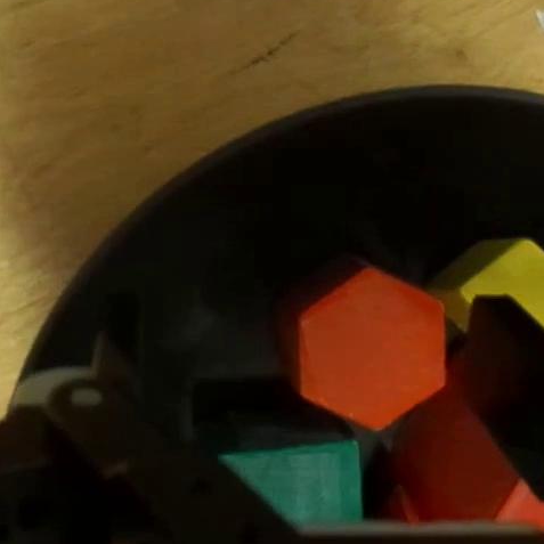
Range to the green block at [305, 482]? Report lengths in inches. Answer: roughly 7.8 inches
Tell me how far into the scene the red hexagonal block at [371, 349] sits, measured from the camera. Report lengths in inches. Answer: roughly 7.6 inches
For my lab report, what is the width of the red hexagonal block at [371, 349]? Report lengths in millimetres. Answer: roughly 39 millimetres
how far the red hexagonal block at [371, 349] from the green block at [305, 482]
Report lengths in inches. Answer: roughly 1.4 inches
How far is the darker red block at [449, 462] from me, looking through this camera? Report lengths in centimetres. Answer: roughly 20.8 centimetres
